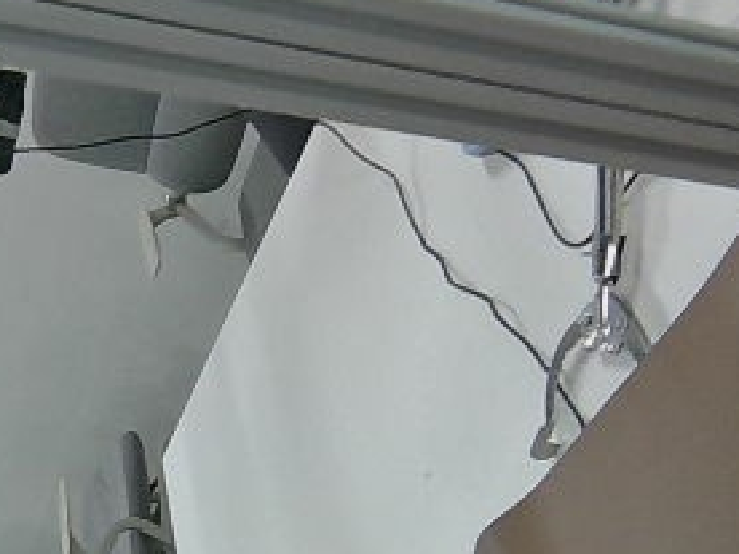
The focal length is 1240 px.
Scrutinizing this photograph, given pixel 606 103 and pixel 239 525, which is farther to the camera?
pixel 239 525

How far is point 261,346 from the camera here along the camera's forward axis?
4.998 ft

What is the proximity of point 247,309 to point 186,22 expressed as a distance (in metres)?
1.133

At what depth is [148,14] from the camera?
0.447 m

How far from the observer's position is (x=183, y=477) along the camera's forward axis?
173.0cm

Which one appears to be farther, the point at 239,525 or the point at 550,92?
the point at 239,525

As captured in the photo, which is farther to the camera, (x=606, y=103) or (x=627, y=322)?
(x=627, y=322)

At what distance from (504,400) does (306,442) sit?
1.272ft

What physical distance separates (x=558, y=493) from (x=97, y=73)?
17.14 inches

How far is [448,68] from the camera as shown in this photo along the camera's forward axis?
50.2 cm

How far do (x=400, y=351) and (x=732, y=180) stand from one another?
2.093 ft

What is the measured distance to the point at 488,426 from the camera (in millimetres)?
1050

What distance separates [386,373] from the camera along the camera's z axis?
122.1 cm

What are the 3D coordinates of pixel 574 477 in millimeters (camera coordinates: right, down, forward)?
(122, 121, 764)

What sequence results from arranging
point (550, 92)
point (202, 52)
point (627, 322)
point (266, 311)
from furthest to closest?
point (266, 311), point (627, 322), point (550, 92), point (202, 52)

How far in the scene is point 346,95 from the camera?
498 mm

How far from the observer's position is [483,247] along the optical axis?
1.095 m

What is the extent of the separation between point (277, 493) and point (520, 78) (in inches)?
38.83

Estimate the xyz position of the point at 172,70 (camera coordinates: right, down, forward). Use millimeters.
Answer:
(-74, -77, 467)

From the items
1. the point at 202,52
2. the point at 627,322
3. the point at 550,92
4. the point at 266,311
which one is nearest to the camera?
the point at 202,52

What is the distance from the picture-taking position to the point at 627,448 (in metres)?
0.726

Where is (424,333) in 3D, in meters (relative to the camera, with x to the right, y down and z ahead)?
(0.050, 0.053, 1.166)

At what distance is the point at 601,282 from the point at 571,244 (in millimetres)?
80
